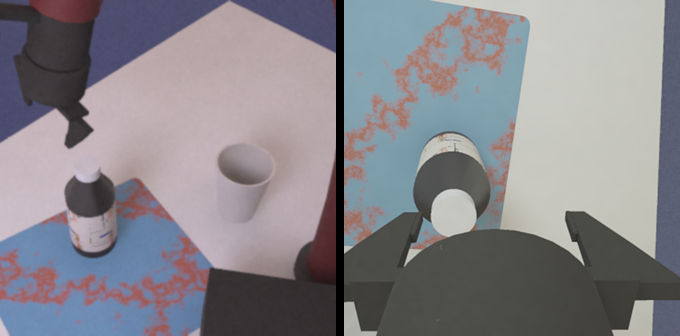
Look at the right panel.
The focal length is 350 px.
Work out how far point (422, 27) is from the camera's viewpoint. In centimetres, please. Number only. 33.0
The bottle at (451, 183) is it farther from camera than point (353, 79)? No
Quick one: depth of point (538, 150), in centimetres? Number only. 38.7
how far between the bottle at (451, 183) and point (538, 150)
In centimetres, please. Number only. 16.1
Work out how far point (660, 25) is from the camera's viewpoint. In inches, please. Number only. 14.7
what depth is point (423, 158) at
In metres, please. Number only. 0.297
